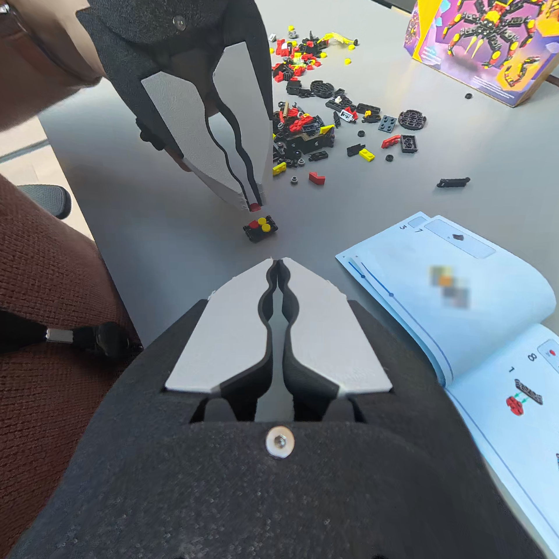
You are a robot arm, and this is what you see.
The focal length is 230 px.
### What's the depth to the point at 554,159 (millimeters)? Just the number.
256

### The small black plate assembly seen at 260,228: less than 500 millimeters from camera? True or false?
True.

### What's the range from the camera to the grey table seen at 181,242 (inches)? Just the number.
8.7

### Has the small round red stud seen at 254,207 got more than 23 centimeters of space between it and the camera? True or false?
False.

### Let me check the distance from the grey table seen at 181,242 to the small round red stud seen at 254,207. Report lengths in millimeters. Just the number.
86

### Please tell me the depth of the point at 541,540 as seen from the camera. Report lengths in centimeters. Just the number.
13.3

